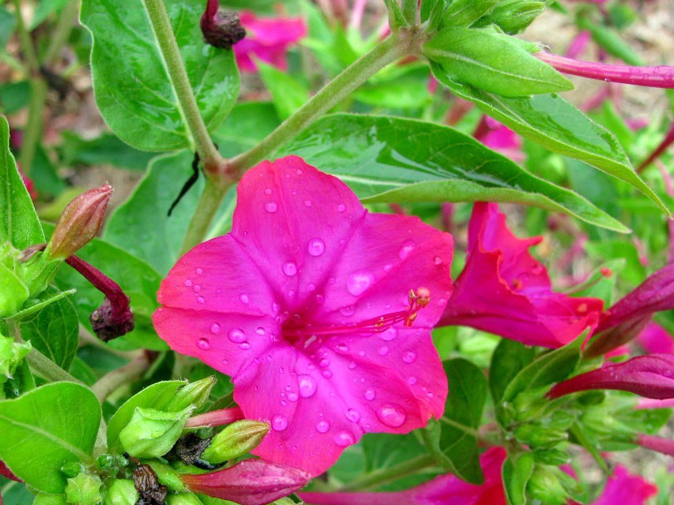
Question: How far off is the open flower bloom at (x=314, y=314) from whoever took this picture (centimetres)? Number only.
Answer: 20

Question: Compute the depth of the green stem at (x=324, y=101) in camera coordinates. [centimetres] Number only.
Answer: 19

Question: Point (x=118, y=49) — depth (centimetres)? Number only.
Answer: 20

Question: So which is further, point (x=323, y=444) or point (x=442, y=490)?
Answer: point (x=442, y=490)

